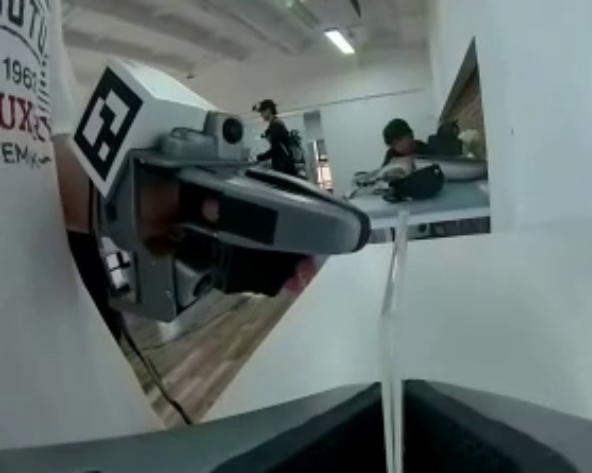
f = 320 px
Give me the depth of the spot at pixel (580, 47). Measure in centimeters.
It's about 41.5 cm away.
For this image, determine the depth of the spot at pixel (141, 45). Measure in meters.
Looks like 3.506 m.
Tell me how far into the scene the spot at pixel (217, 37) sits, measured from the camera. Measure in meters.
3.859 m from the camera.
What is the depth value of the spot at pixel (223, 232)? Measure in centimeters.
About 18.2 cm from the camera.
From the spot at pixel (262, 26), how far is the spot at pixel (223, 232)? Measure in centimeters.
Just about 431.2 cm.
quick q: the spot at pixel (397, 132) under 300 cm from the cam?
yes
